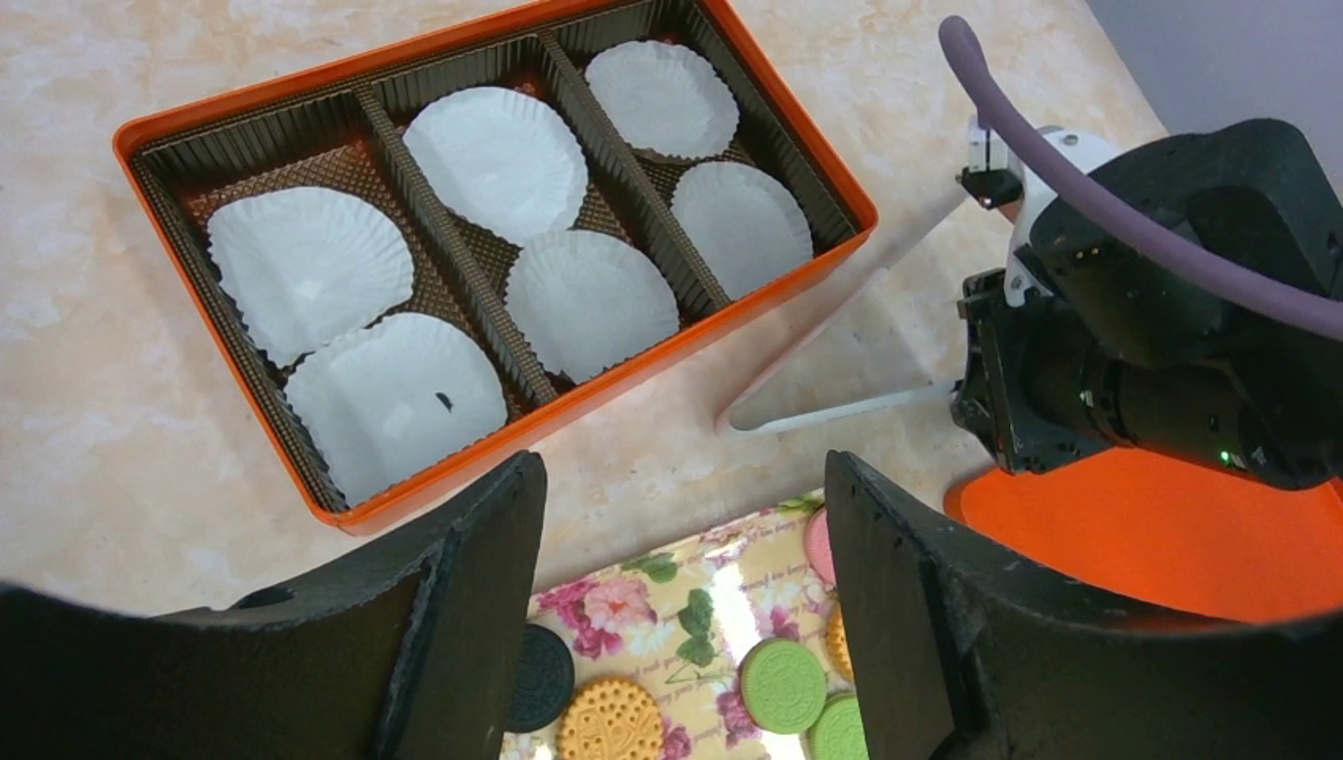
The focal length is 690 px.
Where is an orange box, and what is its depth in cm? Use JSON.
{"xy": [300, 130], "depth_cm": 34.4}
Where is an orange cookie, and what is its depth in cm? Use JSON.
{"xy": [613, 719], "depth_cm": 31.2}
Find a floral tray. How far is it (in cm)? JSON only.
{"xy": [659, 621], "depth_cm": 34.0}
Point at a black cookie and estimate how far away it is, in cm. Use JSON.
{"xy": [544, 687], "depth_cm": 30.9}
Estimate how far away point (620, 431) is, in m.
0.369
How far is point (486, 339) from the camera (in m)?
0.350
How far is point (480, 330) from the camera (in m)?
0.353
